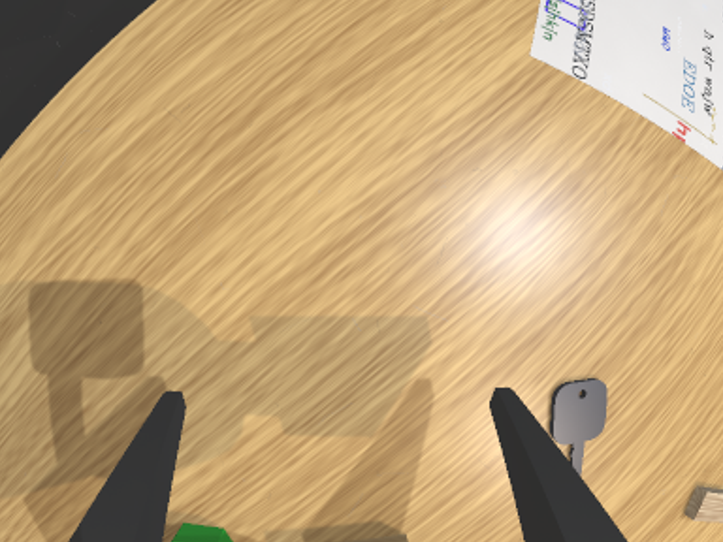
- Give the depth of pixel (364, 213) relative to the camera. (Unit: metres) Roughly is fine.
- 0.18 metres.
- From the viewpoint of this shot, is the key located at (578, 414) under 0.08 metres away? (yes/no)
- No.
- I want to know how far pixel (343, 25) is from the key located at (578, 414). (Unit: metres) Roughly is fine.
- 0.19 metres.
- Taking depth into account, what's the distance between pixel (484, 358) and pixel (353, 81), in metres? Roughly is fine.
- 0.12 metres.
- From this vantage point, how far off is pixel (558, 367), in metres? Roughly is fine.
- 0.18 metres.
